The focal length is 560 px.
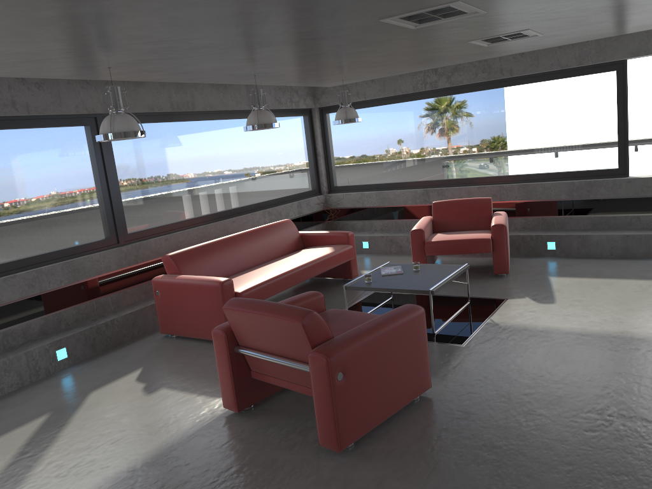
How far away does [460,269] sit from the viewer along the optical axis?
583 cm

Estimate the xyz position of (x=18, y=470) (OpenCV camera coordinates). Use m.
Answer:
(-2.01, 1.48, 3.70)

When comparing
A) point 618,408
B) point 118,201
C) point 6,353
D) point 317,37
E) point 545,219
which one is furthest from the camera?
point 545,219

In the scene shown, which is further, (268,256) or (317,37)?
(268,256)

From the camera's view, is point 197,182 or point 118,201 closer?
point 118,201

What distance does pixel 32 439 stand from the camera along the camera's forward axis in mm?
4113

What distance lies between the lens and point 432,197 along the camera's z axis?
883 cm

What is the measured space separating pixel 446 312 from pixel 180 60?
3511 millimetres

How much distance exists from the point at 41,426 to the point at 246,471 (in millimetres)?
1936

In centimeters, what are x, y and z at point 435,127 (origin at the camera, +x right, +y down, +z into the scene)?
(169, -182, 876)

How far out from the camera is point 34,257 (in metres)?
5.67

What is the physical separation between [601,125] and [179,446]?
665 centimetres

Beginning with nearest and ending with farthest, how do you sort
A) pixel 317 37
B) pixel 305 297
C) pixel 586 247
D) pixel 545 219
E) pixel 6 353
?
pixel 317 37 < pixel 305 297 < pixel 6 353 < pixel 586 247 < pixel 545 219

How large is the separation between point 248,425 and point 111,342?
2637 mm

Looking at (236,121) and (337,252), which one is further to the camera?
(236,121)

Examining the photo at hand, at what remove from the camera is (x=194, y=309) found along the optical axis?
225 inches

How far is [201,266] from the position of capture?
6.27m

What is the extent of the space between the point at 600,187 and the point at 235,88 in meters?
5.16

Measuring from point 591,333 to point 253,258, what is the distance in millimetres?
3853

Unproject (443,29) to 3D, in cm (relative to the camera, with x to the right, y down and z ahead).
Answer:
(94, -171, 450)

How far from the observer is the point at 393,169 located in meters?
9.30

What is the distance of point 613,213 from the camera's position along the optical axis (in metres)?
7.50

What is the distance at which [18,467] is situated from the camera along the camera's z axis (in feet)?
12.2
